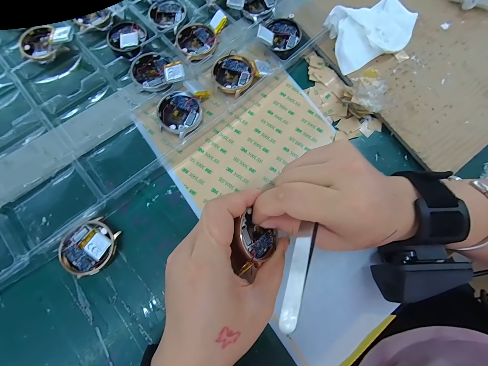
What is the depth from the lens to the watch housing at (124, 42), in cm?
23.3
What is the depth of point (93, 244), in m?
0.178
